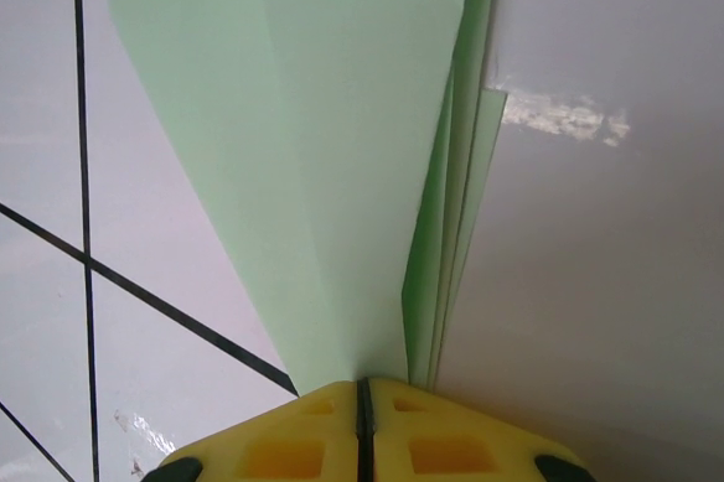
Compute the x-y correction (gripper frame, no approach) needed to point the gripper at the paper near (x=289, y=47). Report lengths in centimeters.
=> Left by 1.4 centimeters, up by 6.2 centimeters.
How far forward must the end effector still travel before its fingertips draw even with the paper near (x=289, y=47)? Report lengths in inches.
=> 1.0 inches.
